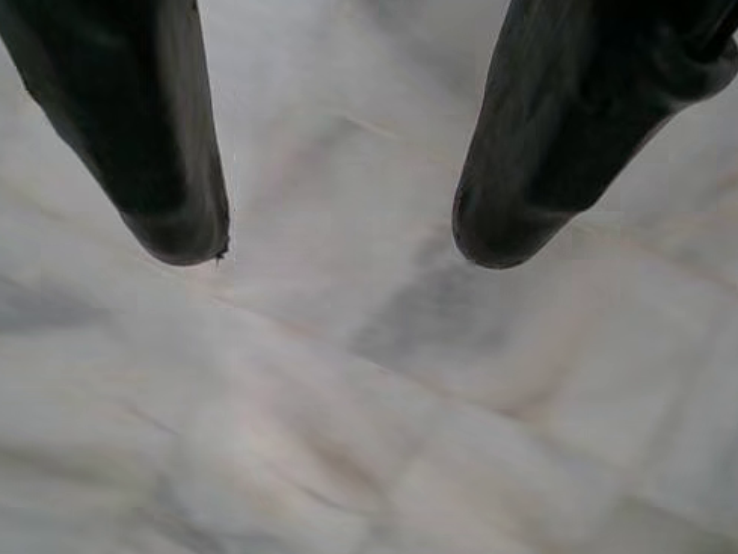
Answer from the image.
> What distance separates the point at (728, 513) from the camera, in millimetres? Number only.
816
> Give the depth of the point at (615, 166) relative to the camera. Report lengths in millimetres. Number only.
80
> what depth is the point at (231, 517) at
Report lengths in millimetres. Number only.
775
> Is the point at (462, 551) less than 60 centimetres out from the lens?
No.
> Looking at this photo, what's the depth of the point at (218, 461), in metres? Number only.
0.756
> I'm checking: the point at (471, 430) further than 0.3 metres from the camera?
Yes.
